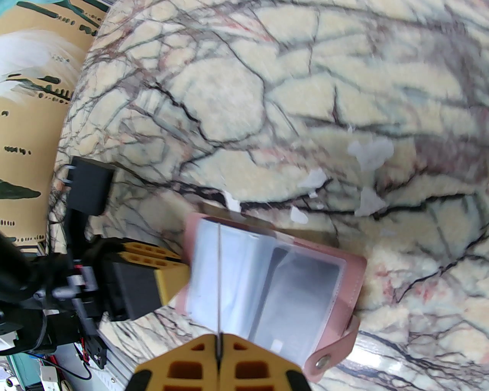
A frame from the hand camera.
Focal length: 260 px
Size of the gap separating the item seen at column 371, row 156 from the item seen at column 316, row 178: 2.4 cm
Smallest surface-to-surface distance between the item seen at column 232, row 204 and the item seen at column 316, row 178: 5.4 cm
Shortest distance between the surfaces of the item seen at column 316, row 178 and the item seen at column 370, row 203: 2.9 cm
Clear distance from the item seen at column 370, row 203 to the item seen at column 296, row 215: 3.7 cm
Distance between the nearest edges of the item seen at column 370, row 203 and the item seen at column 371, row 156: 1.2 cm
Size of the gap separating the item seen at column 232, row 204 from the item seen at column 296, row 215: 4.5 cm
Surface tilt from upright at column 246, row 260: 89°
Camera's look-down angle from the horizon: 61°
